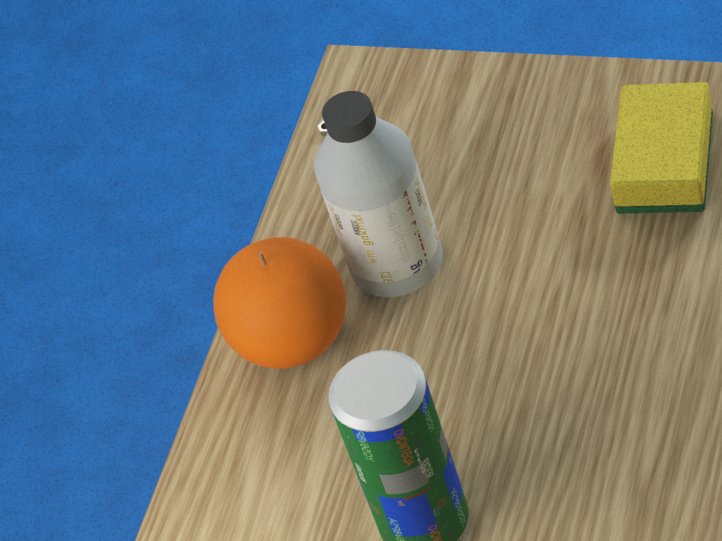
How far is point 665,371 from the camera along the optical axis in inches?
51.74

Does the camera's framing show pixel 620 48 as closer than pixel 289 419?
No

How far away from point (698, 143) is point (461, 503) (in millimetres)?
288

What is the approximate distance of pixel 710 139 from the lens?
141.9 centimetres

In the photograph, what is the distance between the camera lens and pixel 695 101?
140.6cm

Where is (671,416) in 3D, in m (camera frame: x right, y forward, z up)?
(0.180, 1.293, -0.085)

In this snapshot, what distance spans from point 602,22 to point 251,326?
1.188 meters

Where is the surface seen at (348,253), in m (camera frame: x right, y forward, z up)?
(-0.008, 1.380, 0.010)

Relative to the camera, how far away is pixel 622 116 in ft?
4.631

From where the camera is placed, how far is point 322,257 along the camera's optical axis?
1352mm

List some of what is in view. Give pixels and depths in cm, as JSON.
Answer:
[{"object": "bottle", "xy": [376, 199], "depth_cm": 132.8}]

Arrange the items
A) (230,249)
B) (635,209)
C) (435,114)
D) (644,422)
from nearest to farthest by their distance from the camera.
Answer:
1. (644,422)
2. (635,209)
3. (435,114)
4. (230,249)

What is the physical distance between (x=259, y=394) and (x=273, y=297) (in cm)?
7.6

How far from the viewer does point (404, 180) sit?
1.333m

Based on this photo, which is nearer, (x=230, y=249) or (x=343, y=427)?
(x=343, y=427)

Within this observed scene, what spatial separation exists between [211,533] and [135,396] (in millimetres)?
937

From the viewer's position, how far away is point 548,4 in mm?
2467

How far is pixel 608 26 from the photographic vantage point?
242.4cm
